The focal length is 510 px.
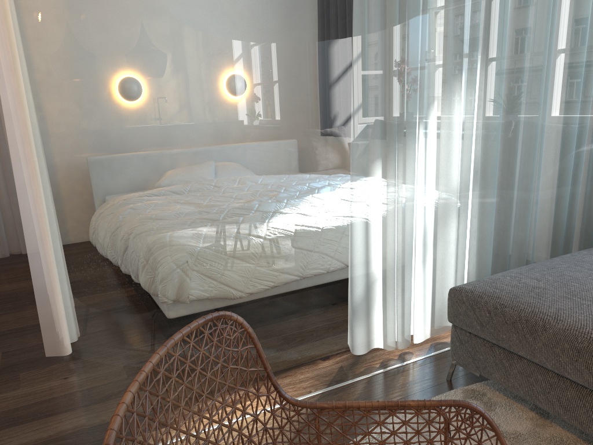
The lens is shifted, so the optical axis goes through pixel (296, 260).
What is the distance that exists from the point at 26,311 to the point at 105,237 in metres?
1.88

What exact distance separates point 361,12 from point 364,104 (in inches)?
11.6

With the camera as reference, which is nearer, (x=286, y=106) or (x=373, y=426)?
(x=286, y=106)

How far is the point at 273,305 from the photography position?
5.98ft

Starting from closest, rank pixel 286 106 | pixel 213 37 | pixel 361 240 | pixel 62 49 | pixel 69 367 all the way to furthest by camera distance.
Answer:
pixel 62 49 → pixel 213 37 → pixel 286 106 → pixel 361 240 → pixel 69 367

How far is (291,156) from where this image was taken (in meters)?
1.72

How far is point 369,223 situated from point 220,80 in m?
0.75

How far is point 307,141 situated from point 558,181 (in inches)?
52.9

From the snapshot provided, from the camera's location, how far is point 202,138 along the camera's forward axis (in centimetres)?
156

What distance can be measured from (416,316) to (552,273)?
55 centimetres

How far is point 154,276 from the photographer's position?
5.24 feet

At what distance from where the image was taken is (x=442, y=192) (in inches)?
81.2

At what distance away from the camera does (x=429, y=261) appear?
2.12 metres

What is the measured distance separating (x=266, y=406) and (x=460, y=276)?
1003 mm

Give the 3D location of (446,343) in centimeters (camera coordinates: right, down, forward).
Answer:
(67, 37, 229)

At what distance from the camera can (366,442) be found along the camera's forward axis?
117 centimetres

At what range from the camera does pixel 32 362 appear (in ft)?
7.85

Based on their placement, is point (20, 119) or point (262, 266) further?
point (20, 119)

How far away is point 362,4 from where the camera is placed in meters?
1.70

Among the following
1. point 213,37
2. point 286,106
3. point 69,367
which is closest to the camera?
point 213,37

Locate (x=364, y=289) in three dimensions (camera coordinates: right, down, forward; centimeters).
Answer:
(27, 11, 200)

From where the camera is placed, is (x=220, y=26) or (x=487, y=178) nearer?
(x=220, y=26)
